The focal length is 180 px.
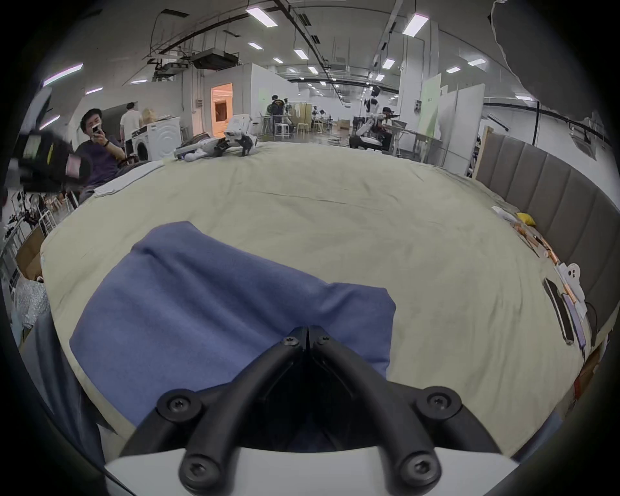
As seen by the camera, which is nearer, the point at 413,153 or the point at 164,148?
the point at 164,148

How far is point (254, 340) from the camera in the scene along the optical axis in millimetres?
118

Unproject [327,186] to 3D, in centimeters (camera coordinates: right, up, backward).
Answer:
(3.5, 12.7, -36.3)

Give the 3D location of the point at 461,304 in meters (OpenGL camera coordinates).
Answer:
(0.166, -0.061, -0.151)

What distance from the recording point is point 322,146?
833 mm

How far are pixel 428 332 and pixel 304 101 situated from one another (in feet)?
23.146

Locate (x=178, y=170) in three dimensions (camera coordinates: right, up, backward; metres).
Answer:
(-0.450, 0.268, -0.483)

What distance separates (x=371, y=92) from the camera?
2.699 m

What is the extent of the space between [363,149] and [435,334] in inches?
153.79

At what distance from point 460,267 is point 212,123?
25.754 feet

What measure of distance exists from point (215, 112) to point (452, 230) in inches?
310.19

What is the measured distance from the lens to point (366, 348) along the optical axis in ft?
0.370

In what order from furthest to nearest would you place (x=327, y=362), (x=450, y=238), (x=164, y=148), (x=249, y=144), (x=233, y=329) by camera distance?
(x=164, y=148) → (x=249, y=144) → (x=450, y=238) → (x=233, y=329) → (x=327, y=362)

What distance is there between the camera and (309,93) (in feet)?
15.704

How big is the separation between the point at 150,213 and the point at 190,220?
0.119 m

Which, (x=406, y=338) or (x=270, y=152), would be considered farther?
(x=270, y=152)

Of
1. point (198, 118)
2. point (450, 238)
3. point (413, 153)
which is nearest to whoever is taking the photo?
point (450, 238)

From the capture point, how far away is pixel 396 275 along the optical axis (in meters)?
0.179

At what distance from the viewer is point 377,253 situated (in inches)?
8.11

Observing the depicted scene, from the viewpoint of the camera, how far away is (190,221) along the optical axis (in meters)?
0.238

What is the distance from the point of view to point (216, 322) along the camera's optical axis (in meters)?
0.121

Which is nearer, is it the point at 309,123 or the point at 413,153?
the point at 413,153

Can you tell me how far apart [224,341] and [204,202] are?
260 mm
